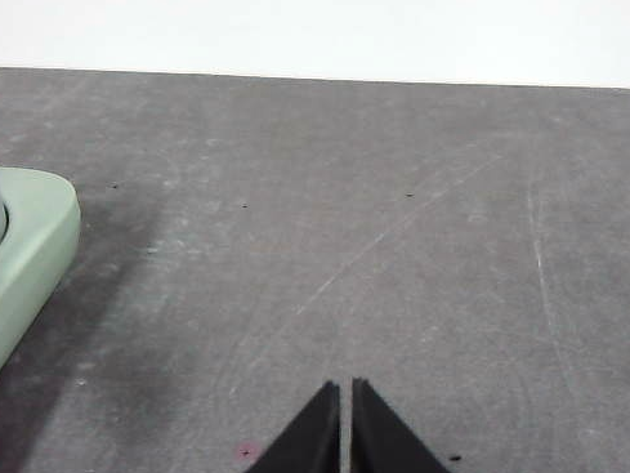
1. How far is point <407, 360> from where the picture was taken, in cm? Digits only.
29.5
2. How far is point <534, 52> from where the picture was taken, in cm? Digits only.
66.9
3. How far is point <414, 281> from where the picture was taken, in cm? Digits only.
35.4
